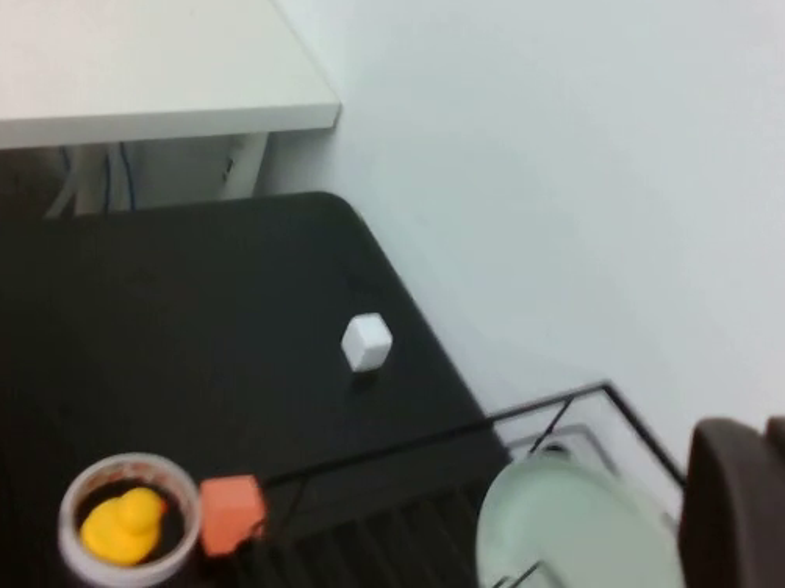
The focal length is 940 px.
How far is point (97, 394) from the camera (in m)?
0.714
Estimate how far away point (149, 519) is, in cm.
62.4
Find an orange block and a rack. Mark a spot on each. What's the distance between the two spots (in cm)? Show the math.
Orange block: pixel (232, 501), depth: about 65.1 cm
Rack: pixel (415, 541), depth: about 70.1 cm
Gap in the image plane: about 13.4 cm
Depth gap = 70.1 - 65.1 = 5.0 cm
Straight-line distance = sqrt(gap in the image plane^2 + depth gap^2) = sqrt(13.4^2 + 5.0^2) = 14.3 cm
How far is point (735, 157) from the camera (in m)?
0.636
